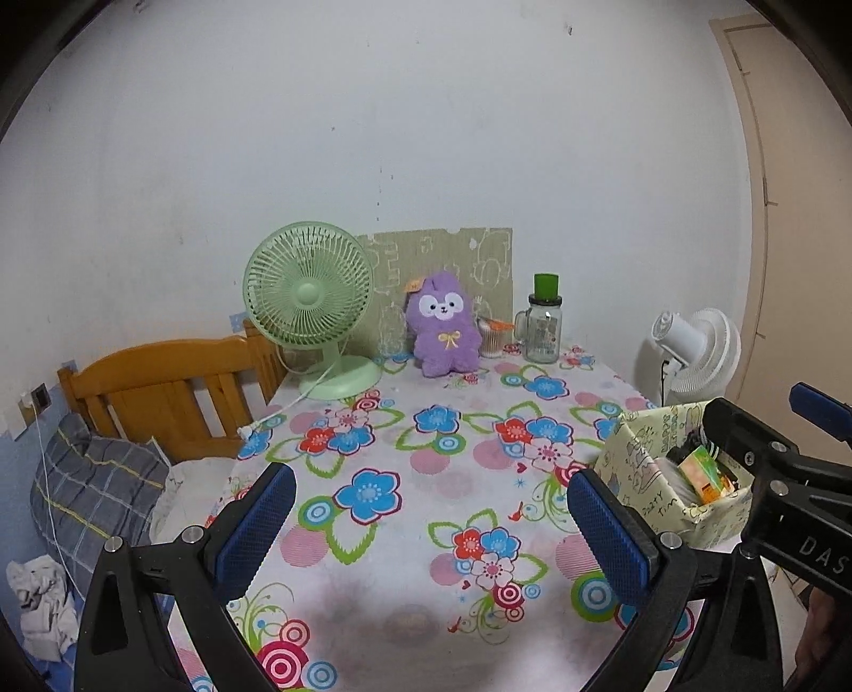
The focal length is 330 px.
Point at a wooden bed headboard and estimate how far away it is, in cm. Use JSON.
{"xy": [155, 382], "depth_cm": 66.8}
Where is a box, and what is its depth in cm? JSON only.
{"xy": [652, 428], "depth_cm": 31.8}
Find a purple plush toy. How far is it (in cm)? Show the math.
Position in the image: (439, 313)
Edge pixels: (413, 331), (472, 318)
Span in pixels = √((472 - 413)² + (331 - 318)²) = 60 px
True span ≈ 12.4 cm
Distance from the camera = focal length × true span / span in pixels = 330 × 12.4 / 60 = 68.2 cm
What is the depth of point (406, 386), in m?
0.628
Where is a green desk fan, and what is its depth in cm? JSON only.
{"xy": [309, 277], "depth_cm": 46.3}
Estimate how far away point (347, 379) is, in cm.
62.8
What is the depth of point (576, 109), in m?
0.561
